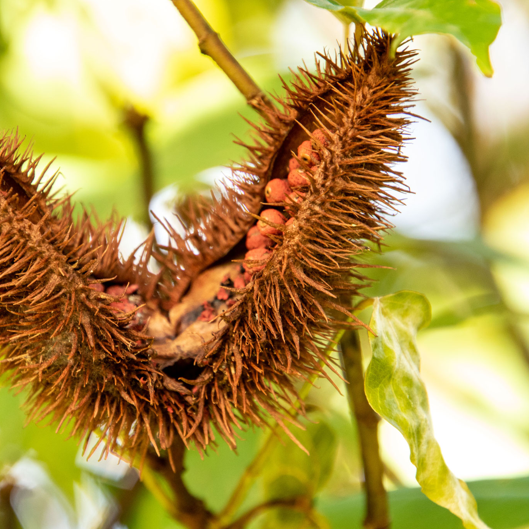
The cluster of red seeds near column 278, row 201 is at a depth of 0.088 m.
